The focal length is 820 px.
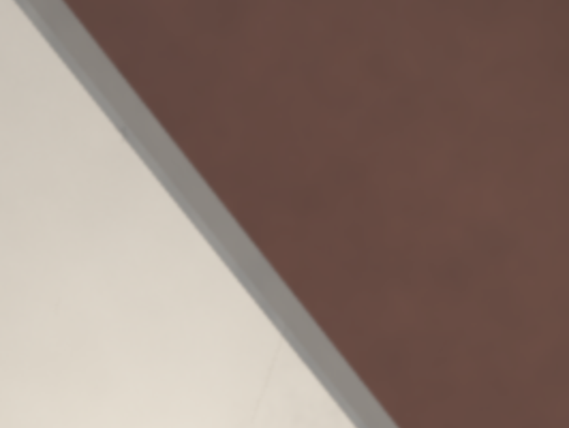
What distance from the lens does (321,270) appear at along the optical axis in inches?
33.93

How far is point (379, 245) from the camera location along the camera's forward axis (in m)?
0.849

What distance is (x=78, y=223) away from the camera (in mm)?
212

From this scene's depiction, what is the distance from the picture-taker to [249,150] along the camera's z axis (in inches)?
33.70

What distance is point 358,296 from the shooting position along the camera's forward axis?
0.860 metres

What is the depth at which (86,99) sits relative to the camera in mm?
208

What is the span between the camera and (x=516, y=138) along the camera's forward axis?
32.07 inches
